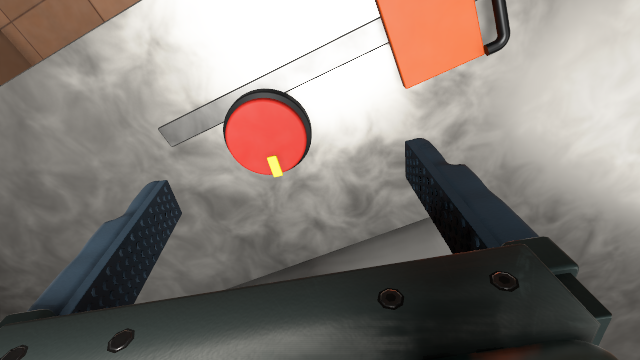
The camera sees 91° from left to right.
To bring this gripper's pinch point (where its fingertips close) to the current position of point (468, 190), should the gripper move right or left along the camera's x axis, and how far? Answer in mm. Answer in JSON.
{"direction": "right", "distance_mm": 63}

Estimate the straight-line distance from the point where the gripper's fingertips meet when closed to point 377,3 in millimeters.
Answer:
257

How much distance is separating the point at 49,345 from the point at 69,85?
0.440 m

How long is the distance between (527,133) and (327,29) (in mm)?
298

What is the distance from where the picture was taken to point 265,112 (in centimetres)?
37.2

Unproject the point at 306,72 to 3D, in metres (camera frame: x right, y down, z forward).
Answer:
(-0.016, -0.128, 0.379)

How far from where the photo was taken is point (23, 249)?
0.517 meters

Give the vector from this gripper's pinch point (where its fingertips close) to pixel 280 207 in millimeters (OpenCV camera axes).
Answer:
(-45, 43, 329)

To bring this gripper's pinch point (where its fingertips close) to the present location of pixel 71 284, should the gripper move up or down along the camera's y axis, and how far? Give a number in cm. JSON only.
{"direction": "down", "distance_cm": 3.1}

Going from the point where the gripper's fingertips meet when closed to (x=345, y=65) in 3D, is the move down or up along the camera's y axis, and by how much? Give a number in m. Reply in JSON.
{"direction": "up", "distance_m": 0.136}

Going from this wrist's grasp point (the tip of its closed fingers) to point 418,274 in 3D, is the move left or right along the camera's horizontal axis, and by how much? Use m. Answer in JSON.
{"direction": "right", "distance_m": 0.034}

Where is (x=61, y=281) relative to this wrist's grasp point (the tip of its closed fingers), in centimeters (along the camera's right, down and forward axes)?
(-6.3, 3.1, -5.7)

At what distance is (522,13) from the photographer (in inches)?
13.93

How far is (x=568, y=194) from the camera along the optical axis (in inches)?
18.71

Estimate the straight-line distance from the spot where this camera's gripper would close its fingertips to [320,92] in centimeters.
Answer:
26.6

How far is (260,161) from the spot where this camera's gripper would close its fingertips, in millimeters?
260

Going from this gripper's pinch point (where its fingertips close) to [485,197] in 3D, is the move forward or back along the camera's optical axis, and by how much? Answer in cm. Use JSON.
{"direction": "back", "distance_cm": 5.2}

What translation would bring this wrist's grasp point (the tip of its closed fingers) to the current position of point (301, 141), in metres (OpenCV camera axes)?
(-0.008, -0.046, 0.239)

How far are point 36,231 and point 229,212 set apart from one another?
1.014 ft

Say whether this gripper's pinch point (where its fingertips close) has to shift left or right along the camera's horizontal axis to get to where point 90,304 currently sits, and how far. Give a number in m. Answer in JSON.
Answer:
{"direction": "left", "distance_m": 0.051}
